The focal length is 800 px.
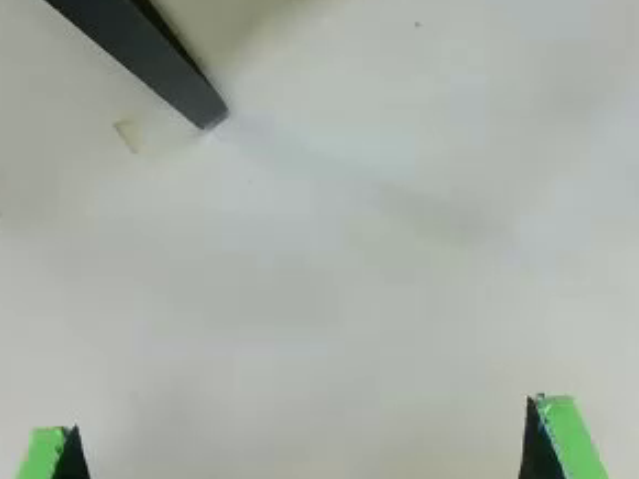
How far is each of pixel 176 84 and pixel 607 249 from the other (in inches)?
5.39

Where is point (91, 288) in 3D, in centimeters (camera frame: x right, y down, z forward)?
(-7.3, 1.6, 25.0)

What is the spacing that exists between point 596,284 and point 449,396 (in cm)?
5.6

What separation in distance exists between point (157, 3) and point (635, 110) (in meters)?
0.160

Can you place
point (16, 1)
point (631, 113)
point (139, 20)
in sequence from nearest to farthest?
1. point (139, 20)
2. point (631, 113)
3. point (16, 1)

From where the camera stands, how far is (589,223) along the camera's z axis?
237 mm

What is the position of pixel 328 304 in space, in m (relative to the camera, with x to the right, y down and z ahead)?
(0.003, 0.020, 0.243)

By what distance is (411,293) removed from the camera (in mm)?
240

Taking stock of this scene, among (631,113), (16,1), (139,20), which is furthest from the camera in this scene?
(16,1)

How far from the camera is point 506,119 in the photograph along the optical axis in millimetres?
241

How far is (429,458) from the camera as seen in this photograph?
0.237 metres

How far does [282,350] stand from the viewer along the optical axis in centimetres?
24.3

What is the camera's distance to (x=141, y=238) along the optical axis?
0.819 feet

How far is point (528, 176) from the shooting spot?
239 millimetres

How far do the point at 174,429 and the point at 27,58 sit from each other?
135 millimetres

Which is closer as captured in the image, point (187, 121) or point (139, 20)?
point (139, 20)

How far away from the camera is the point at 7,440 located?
25.0 cm

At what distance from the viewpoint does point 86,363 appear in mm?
249

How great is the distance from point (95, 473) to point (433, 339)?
0.116m

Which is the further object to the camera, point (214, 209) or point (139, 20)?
point (214, 209)

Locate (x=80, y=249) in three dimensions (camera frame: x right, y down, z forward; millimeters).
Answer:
(-78, 4, 252)

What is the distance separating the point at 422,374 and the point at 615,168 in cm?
8.7

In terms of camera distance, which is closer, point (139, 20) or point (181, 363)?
point (139, 20)
